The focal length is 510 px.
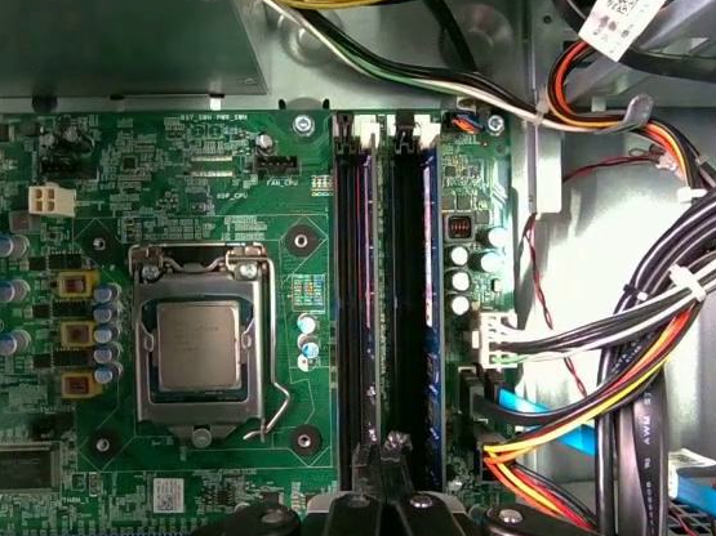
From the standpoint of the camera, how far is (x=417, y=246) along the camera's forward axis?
0.614 feet

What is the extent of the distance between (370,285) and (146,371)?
87 millimetres

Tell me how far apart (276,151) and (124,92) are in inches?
2.48

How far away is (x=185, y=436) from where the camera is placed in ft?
0.611

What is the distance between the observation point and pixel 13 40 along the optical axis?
0.485 feet

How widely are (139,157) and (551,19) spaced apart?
168mm

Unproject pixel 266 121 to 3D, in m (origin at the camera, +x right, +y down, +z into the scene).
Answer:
(-0.034, -0.055, 0.191)

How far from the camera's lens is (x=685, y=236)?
148mm

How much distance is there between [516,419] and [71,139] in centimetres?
17.6

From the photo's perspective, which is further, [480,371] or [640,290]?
[480,371]

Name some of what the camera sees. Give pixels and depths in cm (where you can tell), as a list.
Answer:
- green motherboard (93, 169): 18.7 cm
- blue flat cable (574, 437)
- CPU socket (198, 343): 18.5 cm

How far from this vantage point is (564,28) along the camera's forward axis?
0.660 feet

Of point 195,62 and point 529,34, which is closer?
point 195,62

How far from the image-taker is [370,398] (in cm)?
18.7

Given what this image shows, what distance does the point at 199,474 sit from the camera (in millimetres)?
189

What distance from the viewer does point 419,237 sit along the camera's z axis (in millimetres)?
186

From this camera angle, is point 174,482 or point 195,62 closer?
point 195,62

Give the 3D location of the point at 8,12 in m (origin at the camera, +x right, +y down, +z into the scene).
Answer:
(-0.092, -0.068, 0.131)
